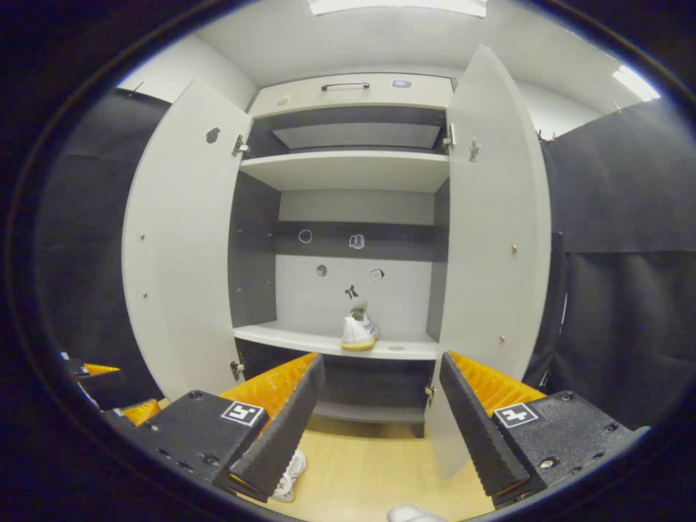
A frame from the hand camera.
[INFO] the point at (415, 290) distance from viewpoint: 674 mm
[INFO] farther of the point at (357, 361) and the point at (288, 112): The point at (357, 361)
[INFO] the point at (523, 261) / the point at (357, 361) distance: 679 mm
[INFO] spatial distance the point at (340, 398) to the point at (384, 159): 649 mm
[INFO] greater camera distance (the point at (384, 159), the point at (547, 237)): The point at (384, 159)
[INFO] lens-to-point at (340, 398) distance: 499 mm
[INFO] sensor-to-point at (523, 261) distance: 164 mm
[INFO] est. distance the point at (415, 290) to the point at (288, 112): 666 mm
